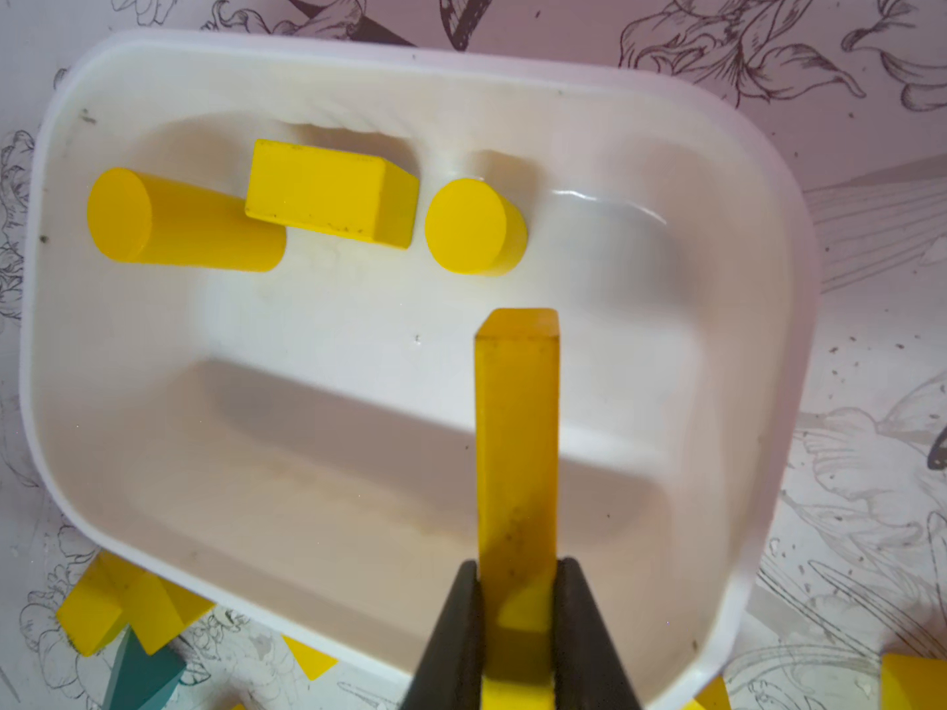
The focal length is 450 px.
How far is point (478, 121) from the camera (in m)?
0.15
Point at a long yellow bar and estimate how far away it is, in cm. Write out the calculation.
Pixel: (516, 341)
Edge pixels: (478, 523), (556, 523)
Span in the image = 556 - 478 = 78 px
True span ≈ 1.4 cm
Distance from the camera = focal length * true span / span in the image = 450 * 1.4 / 78 = 8.1 cm
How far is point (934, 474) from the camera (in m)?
0.15
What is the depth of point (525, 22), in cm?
17.5
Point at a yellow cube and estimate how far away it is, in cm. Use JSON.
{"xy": [344, 194], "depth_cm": 16.4}
